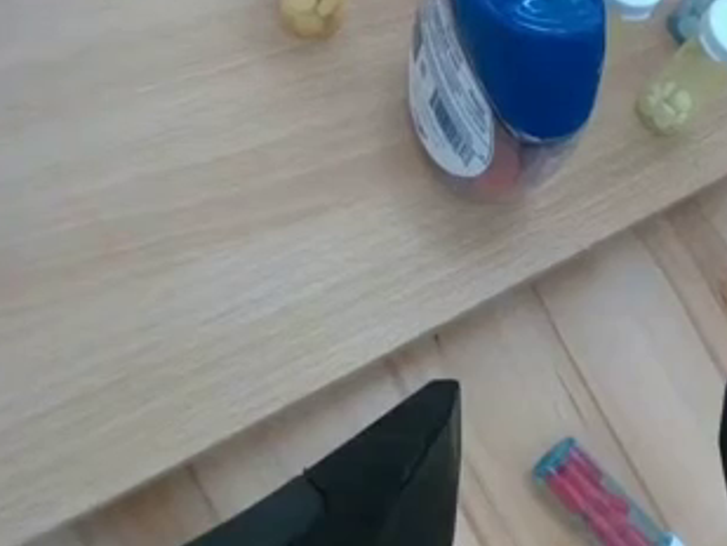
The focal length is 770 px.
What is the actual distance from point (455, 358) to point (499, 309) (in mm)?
29

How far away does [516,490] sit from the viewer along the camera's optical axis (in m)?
0.295

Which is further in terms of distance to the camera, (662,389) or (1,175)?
(662,389)

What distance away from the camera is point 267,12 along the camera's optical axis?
29.3cm

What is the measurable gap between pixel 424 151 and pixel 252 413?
0.110 meters

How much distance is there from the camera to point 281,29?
0.955 feet

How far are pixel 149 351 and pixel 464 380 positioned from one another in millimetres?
119

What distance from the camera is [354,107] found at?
0.286 metres

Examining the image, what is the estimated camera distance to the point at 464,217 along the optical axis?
0.278 m

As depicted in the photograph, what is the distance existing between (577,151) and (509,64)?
0.321ft

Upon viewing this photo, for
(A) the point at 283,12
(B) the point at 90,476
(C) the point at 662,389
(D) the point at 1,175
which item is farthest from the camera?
(C) the point at 662,389

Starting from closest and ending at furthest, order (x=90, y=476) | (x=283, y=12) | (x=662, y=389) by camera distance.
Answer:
1. (x=90, y=476)
2. (x=283, y=12)
3. (x=662, y=389)

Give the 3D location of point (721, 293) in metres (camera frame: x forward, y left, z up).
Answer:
(0.330, -0.164, -0.009)

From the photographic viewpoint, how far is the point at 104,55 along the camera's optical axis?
0.280 meters

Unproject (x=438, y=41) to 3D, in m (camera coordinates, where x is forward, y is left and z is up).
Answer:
(0.235, -0.024, 0.071)

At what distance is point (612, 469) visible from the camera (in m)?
0.301

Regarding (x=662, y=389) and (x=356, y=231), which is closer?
(x=356, y=231)

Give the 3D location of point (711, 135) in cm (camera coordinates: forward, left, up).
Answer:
(30.4, -14.6, 5.9)

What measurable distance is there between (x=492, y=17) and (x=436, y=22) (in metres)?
0.037

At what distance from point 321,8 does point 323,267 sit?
9.1 centimetres

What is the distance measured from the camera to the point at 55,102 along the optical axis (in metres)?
0.273

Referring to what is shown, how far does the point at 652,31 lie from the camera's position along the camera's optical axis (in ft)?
1.033

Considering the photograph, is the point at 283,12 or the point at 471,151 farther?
the point at 283,12
